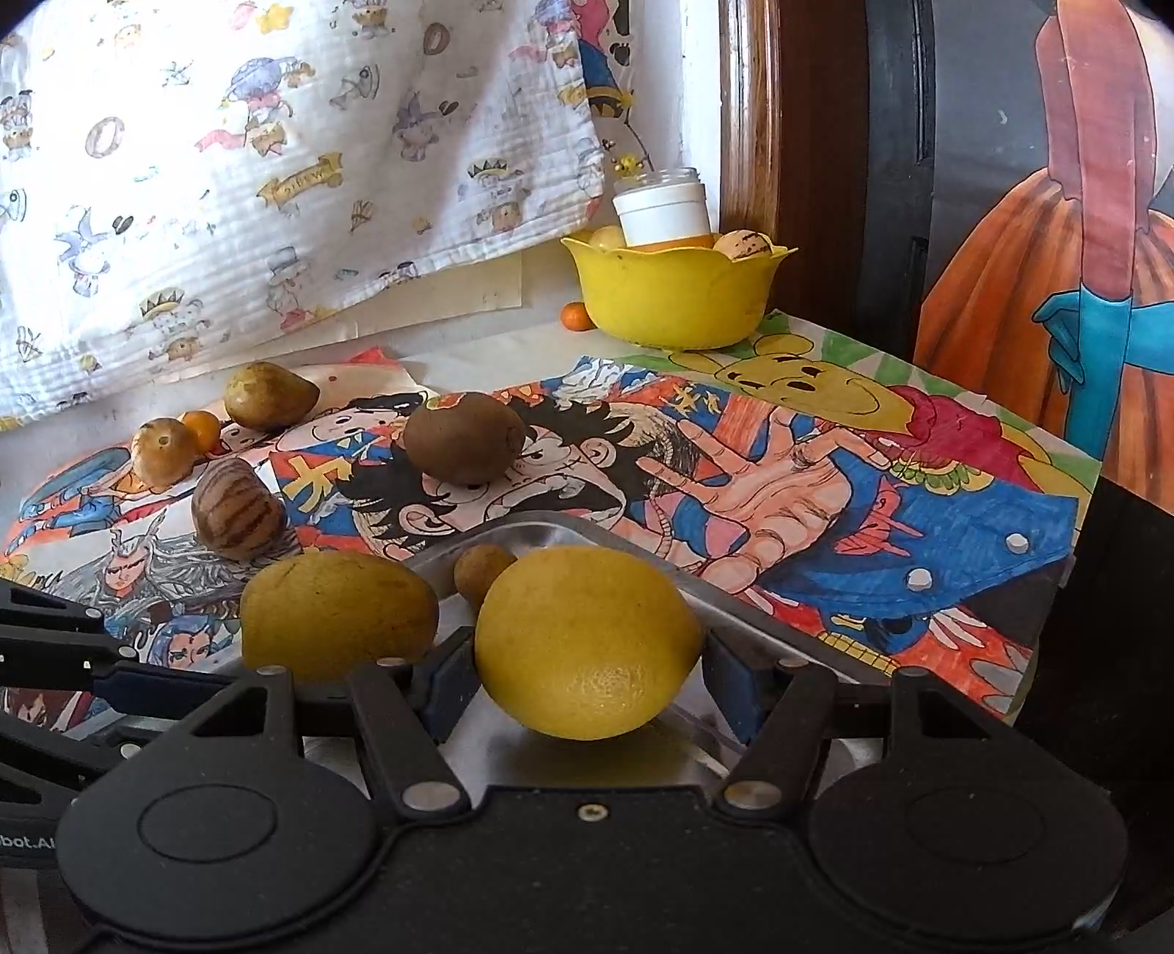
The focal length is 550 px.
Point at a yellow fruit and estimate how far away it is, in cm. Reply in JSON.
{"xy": [588, 641], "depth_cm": 11.5}
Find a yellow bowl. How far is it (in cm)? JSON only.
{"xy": [682, 299], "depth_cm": 42.7}
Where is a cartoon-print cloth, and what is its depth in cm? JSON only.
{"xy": [218, 173], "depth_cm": 27.1}
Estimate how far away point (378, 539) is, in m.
0.257
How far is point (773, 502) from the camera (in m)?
0.261
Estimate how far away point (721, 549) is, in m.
0.246
